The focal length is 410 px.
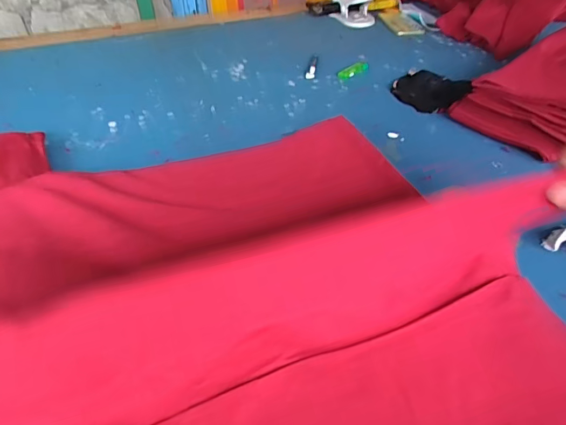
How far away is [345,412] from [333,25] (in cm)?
101.4

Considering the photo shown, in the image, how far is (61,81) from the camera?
0.816m

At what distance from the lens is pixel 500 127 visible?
0.628 metres

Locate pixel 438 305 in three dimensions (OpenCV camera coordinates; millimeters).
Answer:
(144, 86, 375)

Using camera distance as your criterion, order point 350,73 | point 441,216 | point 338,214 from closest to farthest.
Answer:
point 441,216 < point 338,214 < point 350,73

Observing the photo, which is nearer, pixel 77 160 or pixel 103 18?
pixel 77 160

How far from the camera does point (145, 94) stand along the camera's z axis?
2.539 ft

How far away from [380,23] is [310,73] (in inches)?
15.37

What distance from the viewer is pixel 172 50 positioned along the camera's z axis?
0.942 m

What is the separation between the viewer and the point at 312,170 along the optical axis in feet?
1.808

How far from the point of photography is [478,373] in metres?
0.328

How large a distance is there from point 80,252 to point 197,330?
169mm

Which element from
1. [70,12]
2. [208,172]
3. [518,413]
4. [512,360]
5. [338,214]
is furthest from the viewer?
[70,12]

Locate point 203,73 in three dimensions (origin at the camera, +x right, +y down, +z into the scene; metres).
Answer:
(-0.165, -0.289, 0.843)

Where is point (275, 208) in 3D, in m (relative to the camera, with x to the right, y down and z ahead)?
(-0.009, -0.005, 0.486)

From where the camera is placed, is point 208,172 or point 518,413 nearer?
point 518,413

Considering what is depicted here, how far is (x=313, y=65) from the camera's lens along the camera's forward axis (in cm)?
85.8

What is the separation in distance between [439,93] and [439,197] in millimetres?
375

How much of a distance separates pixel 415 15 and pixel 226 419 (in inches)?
43.30

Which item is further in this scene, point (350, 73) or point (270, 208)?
point (350, 73)

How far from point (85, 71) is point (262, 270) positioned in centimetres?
70.4

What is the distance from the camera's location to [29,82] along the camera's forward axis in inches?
31.96

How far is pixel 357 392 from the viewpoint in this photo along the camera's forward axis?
31.4 centimetres
